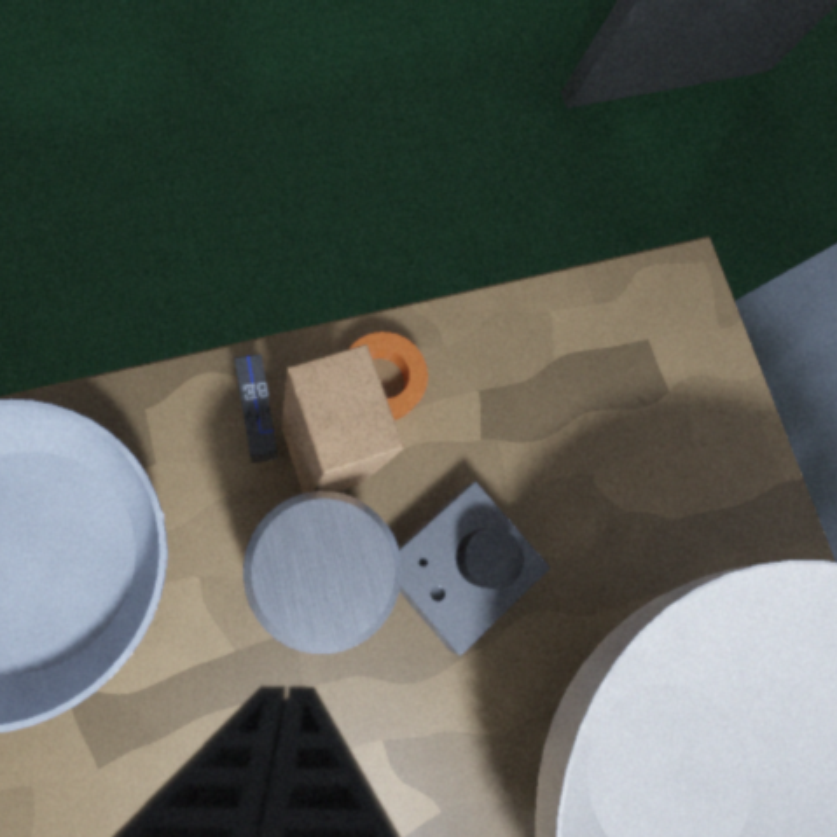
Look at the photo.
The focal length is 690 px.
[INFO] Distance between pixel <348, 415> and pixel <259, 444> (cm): 11.9 cm
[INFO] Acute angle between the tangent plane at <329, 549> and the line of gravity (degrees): 90°
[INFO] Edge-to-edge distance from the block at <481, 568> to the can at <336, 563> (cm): 0.4 cm
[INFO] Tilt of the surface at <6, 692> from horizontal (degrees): 45°
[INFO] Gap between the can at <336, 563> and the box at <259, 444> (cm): 3.4 cm
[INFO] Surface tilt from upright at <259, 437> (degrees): 90°
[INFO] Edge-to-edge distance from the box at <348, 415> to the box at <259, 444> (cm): 0.6 cm
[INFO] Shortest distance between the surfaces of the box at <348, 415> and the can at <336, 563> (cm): 0.4 cm
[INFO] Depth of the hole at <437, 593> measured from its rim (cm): 0.8 cm
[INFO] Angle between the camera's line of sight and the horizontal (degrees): 73°
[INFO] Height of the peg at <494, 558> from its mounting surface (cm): 2.2 cm
